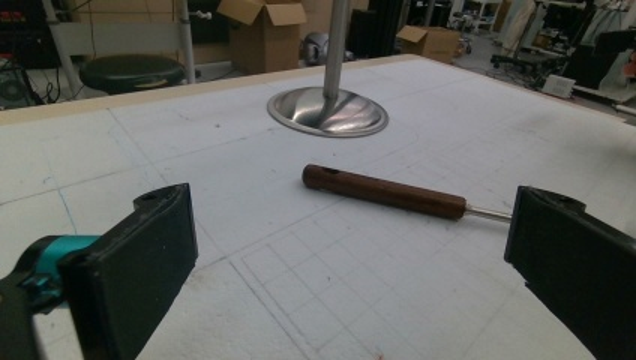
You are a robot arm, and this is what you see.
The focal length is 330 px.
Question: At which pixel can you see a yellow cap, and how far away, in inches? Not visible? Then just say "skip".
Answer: skip

